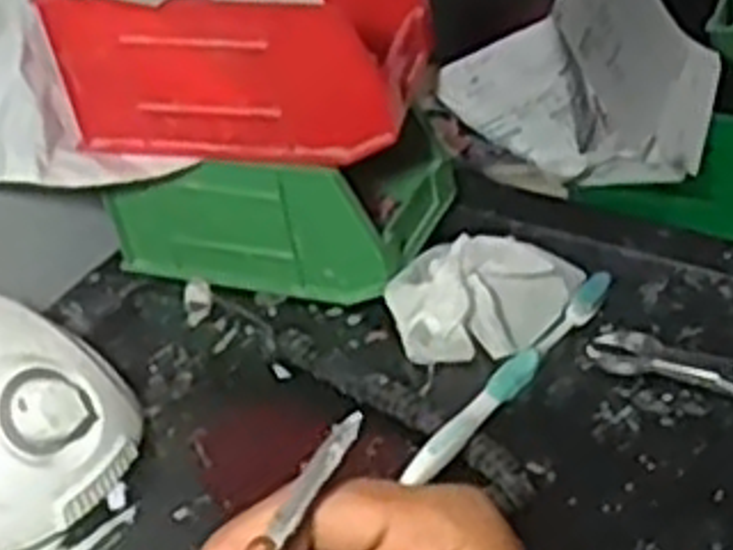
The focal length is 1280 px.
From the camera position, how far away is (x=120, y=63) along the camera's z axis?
0.647 metres

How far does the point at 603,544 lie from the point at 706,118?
1.073 ft

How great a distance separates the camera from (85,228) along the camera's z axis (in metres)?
0.732

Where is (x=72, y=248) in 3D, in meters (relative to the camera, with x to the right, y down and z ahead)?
(-0.158, -0.013, 0.732)

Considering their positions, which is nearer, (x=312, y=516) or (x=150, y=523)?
(x=312, y=516)

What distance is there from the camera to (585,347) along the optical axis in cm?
63.8

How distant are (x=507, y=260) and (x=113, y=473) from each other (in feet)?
0.691

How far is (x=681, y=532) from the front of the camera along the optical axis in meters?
0.534

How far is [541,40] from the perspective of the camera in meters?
0.692

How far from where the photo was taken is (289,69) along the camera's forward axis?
24.68 inches

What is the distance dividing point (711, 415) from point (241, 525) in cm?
30.0

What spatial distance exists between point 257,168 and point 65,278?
0.465 ft

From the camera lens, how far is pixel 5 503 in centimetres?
56.7

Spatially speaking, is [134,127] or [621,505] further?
[134,127]

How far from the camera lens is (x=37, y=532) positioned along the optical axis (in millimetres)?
575

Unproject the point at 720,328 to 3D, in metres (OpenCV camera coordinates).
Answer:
(0.179, 0.027, 0.633)

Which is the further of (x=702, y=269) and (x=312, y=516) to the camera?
(x=702, y=269)

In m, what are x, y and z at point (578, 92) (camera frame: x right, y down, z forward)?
(0.119, -0.102, 0.714)

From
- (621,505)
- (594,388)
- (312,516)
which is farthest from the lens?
(594,388)

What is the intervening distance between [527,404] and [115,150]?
247mm

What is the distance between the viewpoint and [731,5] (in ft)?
3.045

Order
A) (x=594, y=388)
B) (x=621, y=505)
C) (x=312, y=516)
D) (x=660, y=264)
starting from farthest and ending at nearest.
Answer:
1. (x=660, y=264)
2. (x=594, y=388)
3. (x=621, y=505)
4. (x=312, y=516)

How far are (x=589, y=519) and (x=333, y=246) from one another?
0.208 m
